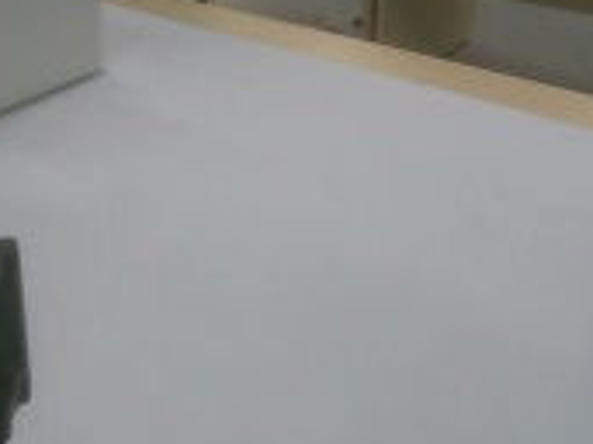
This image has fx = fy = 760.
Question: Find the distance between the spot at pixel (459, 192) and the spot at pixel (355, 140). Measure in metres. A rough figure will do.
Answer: Roughly 0.07 metres.

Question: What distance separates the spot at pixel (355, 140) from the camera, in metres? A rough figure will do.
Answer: It's about 0.44 metres away.

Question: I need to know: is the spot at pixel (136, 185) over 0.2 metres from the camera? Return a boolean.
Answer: True

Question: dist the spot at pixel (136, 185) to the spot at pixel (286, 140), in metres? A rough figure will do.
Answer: About 0.09 metres apart.

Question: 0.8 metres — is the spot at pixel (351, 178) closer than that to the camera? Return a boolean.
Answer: True

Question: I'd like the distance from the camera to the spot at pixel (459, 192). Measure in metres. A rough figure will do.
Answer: 0.39 metres from the camera.

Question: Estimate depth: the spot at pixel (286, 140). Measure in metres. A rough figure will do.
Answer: Looks like 0.44 metres.

